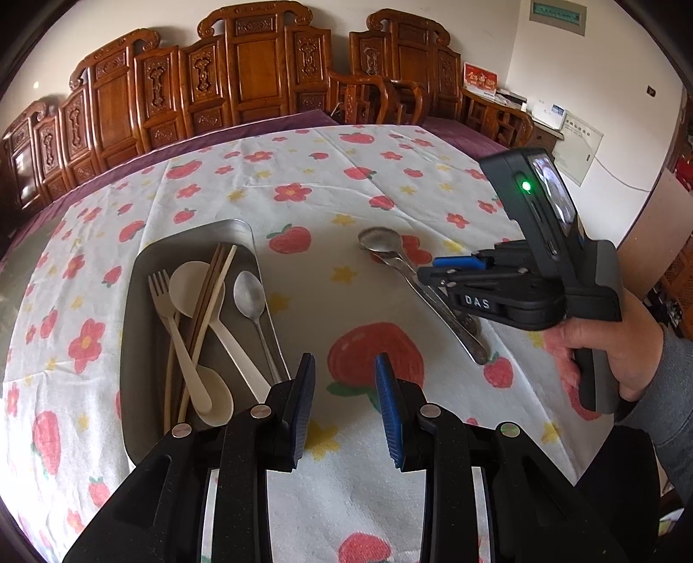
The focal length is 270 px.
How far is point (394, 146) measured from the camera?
508 millimetres

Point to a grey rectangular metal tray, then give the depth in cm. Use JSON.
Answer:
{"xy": [139, 328], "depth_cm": 17.0}

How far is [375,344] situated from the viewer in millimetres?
220

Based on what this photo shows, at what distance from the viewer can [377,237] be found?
29.2cm

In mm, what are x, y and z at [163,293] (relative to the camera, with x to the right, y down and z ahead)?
(-173, -1, 209)

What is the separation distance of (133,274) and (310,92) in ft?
3.921

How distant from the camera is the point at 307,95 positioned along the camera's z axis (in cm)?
96.3

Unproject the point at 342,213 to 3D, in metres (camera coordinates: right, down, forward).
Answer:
(-0.004, -0.103, 0.330)

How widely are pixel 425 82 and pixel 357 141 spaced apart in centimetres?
107.7

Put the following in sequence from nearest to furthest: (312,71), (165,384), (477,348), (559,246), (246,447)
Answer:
1. (246,447)
2. (559,246)
3. (165,384)
4. (477,348)
5. (312,71)

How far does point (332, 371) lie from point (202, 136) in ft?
3.704

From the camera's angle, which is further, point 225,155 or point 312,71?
point 312,71

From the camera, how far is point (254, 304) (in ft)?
0.737

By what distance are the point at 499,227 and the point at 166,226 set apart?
0.487 meters

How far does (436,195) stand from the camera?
0.384 meters

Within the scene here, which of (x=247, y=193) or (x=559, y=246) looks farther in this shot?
(x=247, y=193)

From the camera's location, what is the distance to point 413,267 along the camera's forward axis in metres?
0.274

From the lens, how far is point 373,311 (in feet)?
0.789
